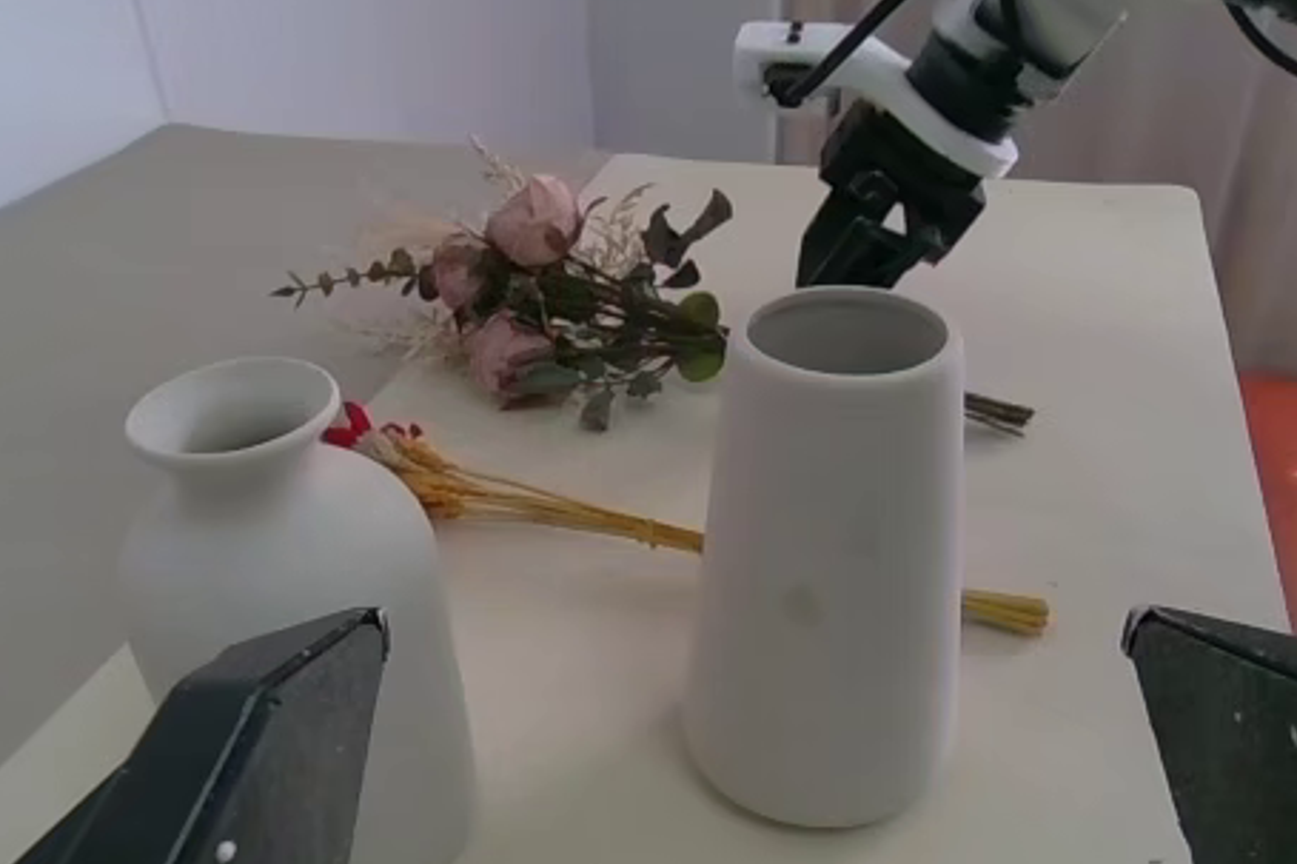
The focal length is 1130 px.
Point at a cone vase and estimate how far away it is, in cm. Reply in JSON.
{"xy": [830, 554], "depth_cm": 27.5}
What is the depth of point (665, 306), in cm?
53.2
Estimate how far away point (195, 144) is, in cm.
88.1
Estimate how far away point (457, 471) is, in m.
0.45
